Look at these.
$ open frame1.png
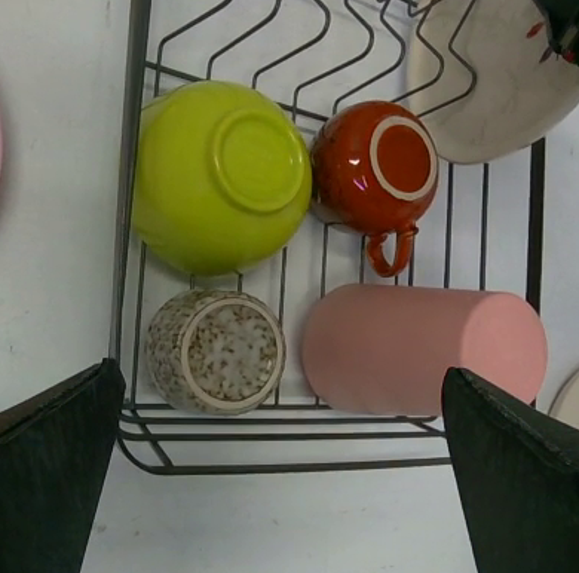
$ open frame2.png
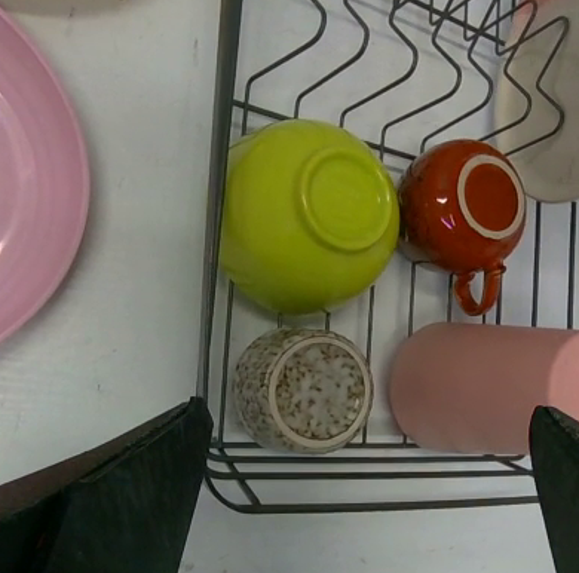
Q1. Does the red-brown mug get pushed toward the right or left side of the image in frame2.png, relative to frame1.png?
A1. right

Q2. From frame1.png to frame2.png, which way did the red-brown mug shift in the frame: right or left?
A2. right

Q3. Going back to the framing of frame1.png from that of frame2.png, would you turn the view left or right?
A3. right

